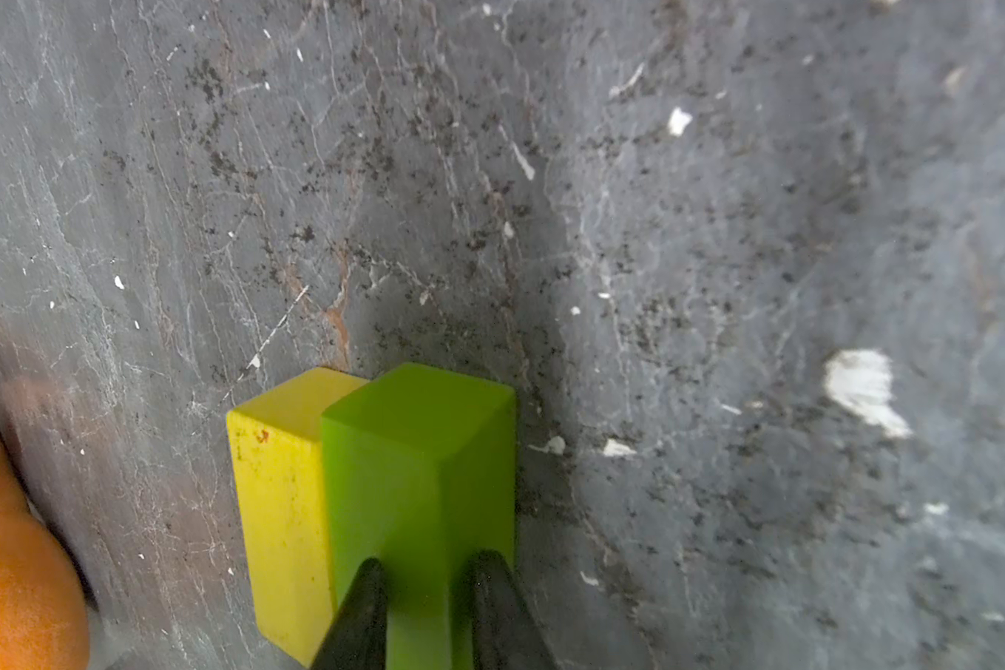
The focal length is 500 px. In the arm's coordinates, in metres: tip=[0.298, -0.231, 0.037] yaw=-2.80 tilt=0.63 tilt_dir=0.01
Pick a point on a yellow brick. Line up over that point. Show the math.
Yellow brick: at (279, 498)
Spot straight below the gripper: (430, 589)
Offset right in the picture ≈ -0.037 m
Offset up in the picture ≈ 0.008 m
Picture right, in the arm's axes = (cos(yaw), sin(yaw)) = (cos(-2.80), sin(-2.80)) = (-0.942, -0.335)
Picture up, in the arm's axes = (-sin(yaw), cos(yaw)) = (0.335, -0.942)
Move = offset right · picture right + offset up · picture up = -0.037 · (-0.942, -0.335) + 0.008 · (0.335, -0.942) = (0.038, 0.005) m
Target = tip + move = (0.298, -0.231) + (0.038, 0.005) = (0.336, -0.226) m
Distance to move = √(0.038² + 0.005²) = 0.038 m
Lined up before moving (within 0.02 m)? 0.038 ≥ 0.02, so no
